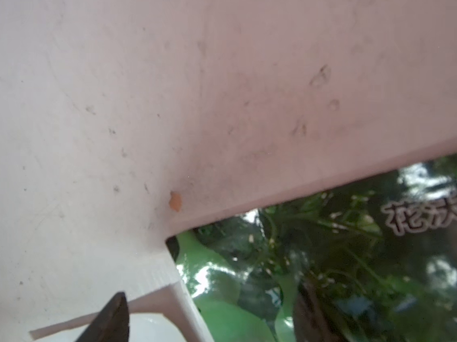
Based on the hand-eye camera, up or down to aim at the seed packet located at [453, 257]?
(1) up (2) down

1

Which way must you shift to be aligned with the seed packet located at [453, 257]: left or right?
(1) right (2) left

1

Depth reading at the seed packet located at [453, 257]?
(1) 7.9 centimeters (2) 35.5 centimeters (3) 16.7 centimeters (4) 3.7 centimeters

1

